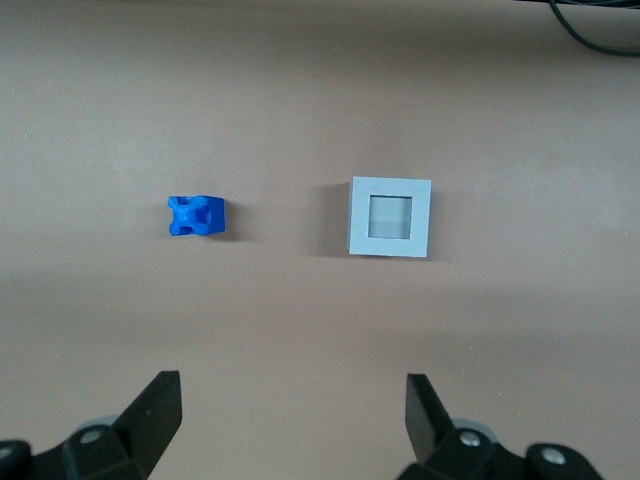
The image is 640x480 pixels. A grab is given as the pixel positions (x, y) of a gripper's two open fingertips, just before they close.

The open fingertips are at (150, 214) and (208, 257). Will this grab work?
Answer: No

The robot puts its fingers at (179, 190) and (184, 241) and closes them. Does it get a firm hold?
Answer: Yes

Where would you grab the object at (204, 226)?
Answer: [[171, 187], [214, 244]]

